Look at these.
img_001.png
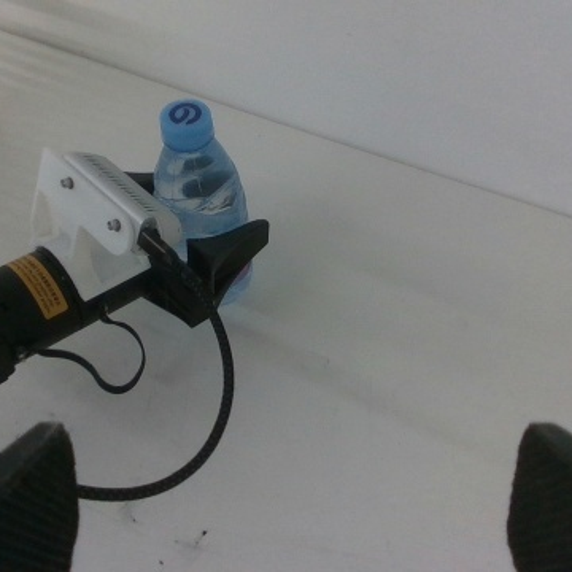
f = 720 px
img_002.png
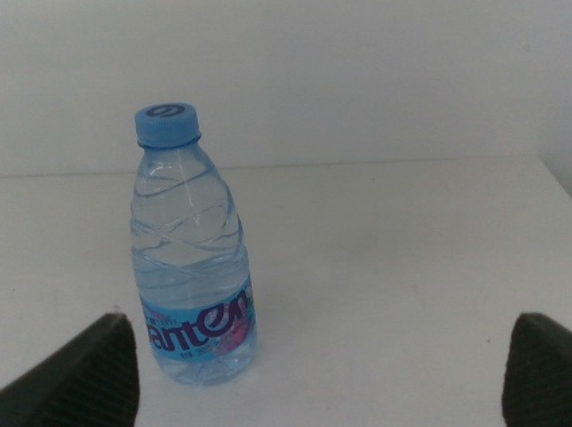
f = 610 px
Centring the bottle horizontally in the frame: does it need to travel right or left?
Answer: right
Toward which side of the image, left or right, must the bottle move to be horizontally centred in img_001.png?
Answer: right
